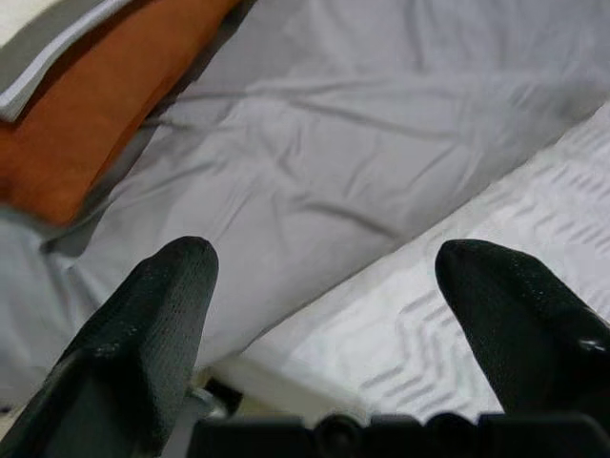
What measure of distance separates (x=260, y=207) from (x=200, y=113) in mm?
105

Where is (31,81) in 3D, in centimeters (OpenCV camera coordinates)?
(-15.1, -8.0, 21.3)

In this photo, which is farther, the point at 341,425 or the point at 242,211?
the point at 242,211

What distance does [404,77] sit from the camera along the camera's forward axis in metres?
0.345

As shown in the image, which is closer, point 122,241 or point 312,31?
point 122,241

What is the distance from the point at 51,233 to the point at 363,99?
0.853ft

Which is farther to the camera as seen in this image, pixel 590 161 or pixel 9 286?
pixel 590 161

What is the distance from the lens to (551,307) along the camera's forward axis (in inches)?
2.59

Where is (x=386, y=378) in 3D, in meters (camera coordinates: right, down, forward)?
(0.064, 0.118, 0.301)

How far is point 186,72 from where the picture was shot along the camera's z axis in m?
0.349

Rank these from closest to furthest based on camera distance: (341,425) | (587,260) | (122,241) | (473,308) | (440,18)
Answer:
(341,425) < (473,308) < (122,241) < (587,260) < (440,18)

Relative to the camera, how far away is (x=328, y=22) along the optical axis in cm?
40.6

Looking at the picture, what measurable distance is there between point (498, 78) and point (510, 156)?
0.072 meters

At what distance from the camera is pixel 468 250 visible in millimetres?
92

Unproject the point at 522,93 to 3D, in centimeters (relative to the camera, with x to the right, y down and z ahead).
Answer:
(19.6, -12.1, 34.6)

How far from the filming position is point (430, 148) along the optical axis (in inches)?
12.39

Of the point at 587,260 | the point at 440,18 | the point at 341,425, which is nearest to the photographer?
the point at 341,425

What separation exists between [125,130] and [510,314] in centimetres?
27.3

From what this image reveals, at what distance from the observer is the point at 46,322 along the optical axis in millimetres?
253

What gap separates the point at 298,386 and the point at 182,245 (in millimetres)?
237

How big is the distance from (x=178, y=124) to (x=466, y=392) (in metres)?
0.310

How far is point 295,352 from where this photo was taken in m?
0.300

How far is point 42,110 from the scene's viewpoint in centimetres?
22.1
